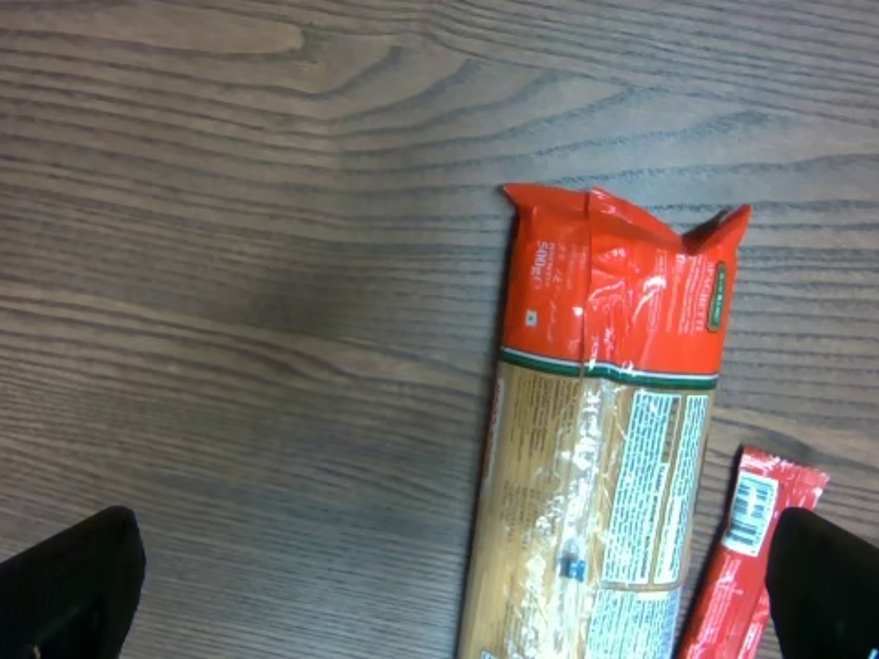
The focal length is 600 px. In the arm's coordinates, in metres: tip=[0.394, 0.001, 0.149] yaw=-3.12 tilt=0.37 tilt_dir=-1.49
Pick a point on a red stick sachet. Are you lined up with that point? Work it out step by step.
Red stick sachet: at (781, 486)
Going straight down, the gripper lands at: (455, 379)
Offset right in the image ≈ 0.134 m
Offset up in the image ≈ -0.042 m
Image right, in the arm's axes = (cos(yaw), sin(yaw)) = (cos(-3.12), sin(-3.12)) = (-1.000, -0.022)
Image up, in the arm's axes = (-sin(yaw), cos(yaw)) = (0.022, -1.000)
Move = offset right × image right + offset up × image up = 0.134 × (-1.000, -0.022) + (-0.042) × (0.022, -1.000) = (-0.135, 0.039) m
Goal = tip + move = (0.394, 0.001) + (-0.135, 0.039) = (0.259, 0.040) m
Distance to move = √((-0.135)² + 0.039²) = 0.141 m
Lined up (within 0.02 m)? 0.141 ≥ 0.02, so no
